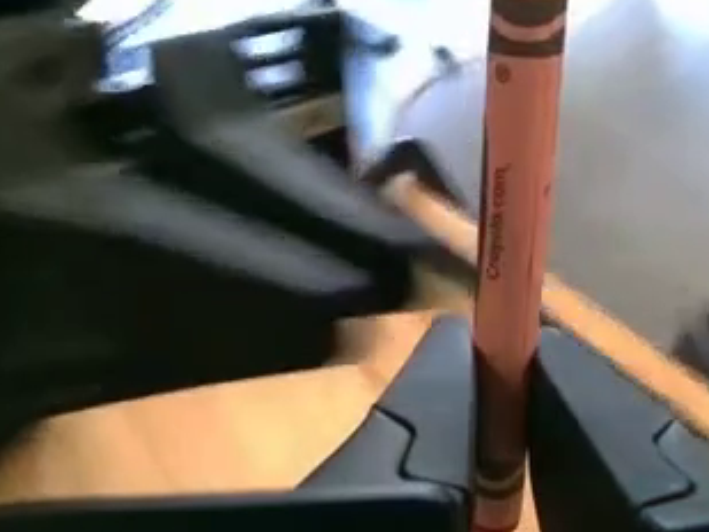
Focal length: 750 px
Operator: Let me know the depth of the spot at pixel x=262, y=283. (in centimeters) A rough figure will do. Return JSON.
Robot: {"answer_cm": 11}
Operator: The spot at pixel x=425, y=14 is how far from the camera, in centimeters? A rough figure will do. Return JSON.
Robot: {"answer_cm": 254}
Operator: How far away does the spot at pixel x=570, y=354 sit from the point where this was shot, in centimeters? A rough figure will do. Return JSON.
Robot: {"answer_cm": 9}
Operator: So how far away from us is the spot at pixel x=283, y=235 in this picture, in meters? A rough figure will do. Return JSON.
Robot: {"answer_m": 0.13}
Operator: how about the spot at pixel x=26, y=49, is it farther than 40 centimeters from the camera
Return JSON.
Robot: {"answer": false}
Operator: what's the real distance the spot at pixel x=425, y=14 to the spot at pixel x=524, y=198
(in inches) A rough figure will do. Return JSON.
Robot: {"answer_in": 103}
